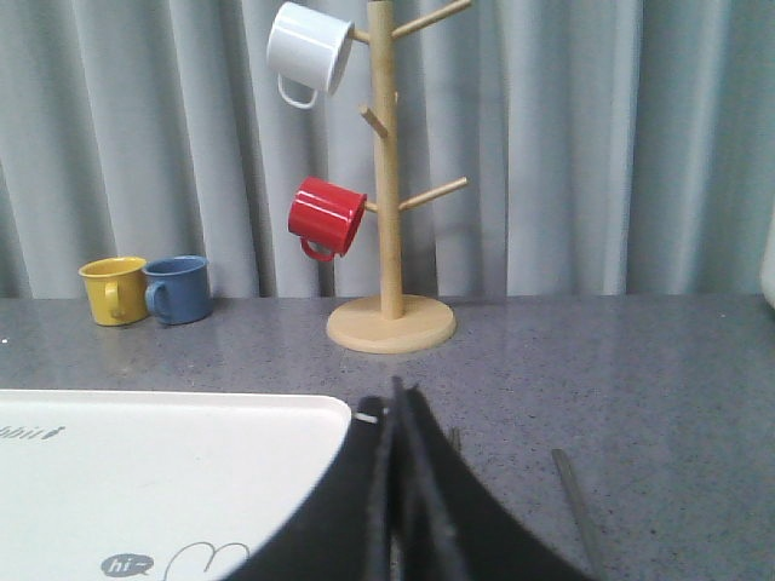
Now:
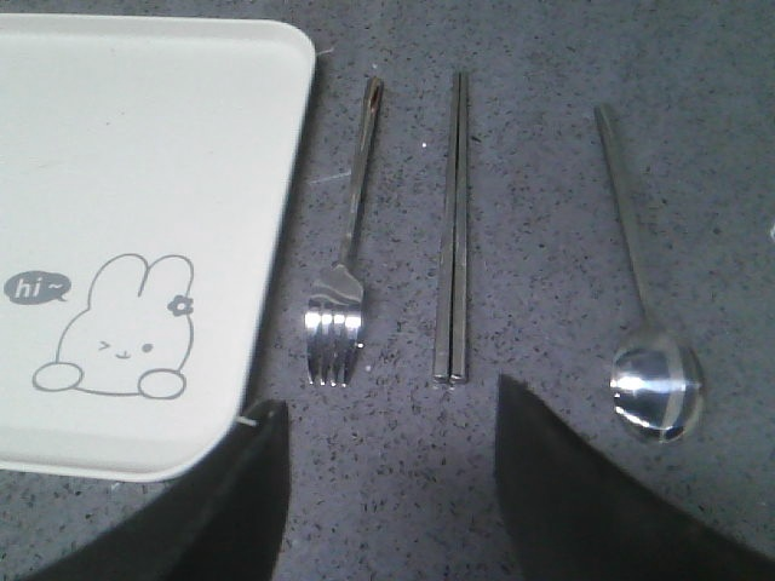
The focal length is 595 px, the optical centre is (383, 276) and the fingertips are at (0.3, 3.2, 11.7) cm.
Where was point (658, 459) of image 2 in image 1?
out of view
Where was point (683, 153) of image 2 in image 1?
[620, 480]
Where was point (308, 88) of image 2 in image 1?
[345, 434]
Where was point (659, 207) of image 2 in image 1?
[607, 515]
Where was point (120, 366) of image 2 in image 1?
out of view
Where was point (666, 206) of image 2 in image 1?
[612, 514]
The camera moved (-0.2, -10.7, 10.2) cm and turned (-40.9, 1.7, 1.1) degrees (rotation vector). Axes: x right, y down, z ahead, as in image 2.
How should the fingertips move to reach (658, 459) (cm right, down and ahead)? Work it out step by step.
Same point in image 1: out of view, so can't triangulate
Depth by eye ~ 23.3 cm
Right of the camera ~ 10.6 cm
Down from the camera ~ 7.1 cm
From the fingertips = (right, down, depth) - fingertips = (10.6, 7.1, 23.3) - (0.3, 3.2, 11.7) = (10.3, 3.9, 11.6) cm
Between the fingers? no
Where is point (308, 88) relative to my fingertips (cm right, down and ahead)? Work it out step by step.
Same point in image 1: (345, 434)
Lens distortion: small
With the camera's turn undone = (345, 434) rotated by (40.9, -1.7, -1.1) degrees = (322, -14)
Shift in y = -14 - 88 = -102 px
Pixels from centre = -14 - 276 = -290 px
Depth = (focal length * move down - pixels from centre * move ahead) / shift = (595 * (-10.7) - (-290) * 10.2) / (-102) = (-6366.5 - (-2958)) / (-102) = -3408.5 / (-102) = 33.4 cm
Right of the camera = (x - centre x) * depth / focal length = (308 - 383) * 33.4 / 595 = -4.2 cm
Down from the camera = (y - centre y) * depth / focal length = (88 - 276) * 33.4 / 595 = -10.6 cm
From the fingertips = (right, down, depth) - fingertips = (-4.2, -10.6, 33.4) - (0.3, 3.2, 11.7) = (-4.5, -13.8, 21.7) cm
Between the fingers? no
